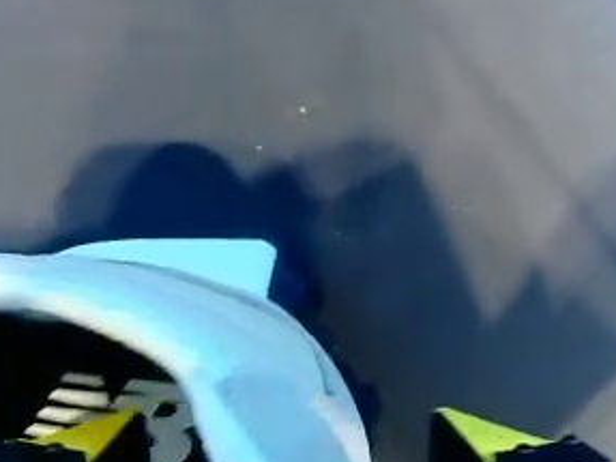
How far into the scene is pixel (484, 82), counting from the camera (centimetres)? 18.4 cm.
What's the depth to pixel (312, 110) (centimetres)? 16.8 cm.
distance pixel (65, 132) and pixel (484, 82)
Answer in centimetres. 17.4 cm.
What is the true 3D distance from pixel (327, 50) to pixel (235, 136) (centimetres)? 5.1 cm.
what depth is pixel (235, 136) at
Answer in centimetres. 16.1 cm.
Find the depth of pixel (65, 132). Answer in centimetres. 14.8 cm.
